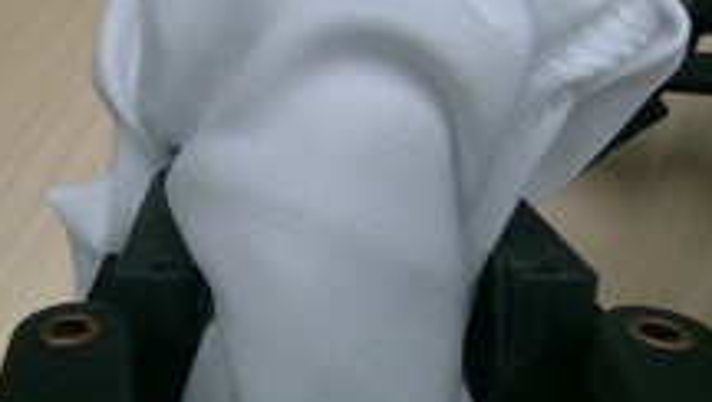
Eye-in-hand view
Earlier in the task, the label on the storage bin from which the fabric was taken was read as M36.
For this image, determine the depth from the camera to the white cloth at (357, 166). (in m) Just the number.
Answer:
0.072
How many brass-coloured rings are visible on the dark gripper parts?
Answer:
There are two brass-coloured rings visible.
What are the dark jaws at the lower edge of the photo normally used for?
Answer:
Gripping and holding objects
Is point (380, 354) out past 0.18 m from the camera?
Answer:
No
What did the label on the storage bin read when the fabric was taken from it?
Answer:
The label on the storage bin read M36.
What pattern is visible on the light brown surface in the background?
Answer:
Wood grain
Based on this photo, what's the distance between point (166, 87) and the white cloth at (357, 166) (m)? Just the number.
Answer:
0.034
